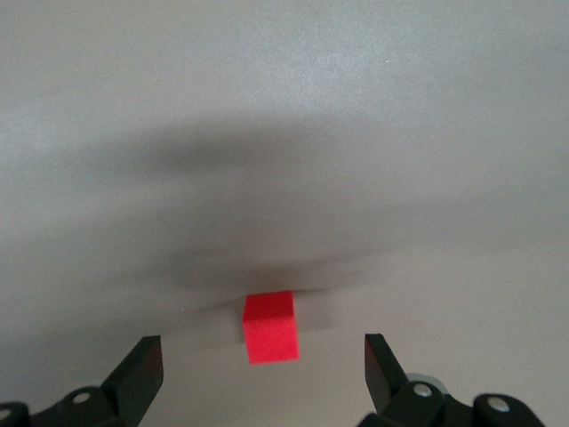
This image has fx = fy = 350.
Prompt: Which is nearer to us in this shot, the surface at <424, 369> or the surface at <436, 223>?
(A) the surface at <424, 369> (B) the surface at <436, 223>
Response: B

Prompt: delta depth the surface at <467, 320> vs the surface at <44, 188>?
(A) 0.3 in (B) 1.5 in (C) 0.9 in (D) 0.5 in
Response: B

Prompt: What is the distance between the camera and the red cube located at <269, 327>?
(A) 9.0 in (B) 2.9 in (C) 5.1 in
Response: A

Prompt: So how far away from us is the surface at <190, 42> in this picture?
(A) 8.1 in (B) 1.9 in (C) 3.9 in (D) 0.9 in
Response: A

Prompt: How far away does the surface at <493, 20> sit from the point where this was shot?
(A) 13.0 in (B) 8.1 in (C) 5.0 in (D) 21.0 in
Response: B

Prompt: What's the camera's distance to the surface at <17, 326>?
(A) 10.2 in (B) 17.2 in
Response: A

